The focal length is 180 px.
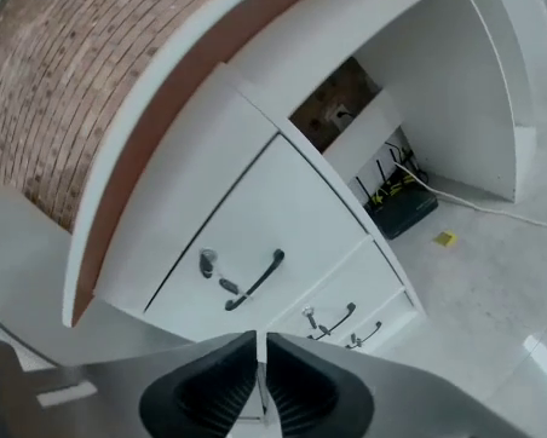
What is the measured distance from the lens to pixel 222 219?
186mm

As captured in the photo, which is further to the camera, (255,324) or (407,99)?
(407,99)

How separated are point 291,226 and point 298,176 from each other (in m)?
0.057

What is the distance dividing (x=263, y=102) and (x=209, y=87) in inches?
1.85

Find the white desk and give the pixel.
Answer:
(237, 15)

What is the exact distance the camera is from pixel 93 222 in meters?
0.109

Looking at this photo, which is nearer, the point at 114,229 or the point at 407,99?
the point at 114,229

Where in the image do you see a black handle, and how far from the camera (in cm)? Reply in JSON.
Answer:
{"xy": [266, 274], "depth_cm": 22.2}

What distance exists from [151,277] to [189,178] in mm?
133

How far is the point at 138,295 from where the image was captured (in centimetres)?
19.4

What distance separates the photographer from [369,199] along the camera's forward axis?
76.1 centimetres

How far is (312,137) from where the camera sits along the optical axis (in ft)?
2.220

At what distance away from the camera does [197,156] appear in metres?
0.155

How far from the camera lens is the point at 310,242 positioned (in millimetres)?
224

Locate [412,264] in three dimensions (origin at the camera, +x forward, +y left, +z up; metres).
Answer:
(0.635, -0.565, -0.168)

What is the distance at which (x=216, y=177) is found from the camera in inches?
6.60

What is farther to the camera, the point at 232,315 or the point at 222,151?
the point at 232,315

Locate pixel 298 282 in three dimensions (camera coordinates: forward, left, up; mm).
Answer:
(245, -36, -88)

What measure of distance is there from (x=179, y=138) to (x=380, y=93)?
69.8 cm
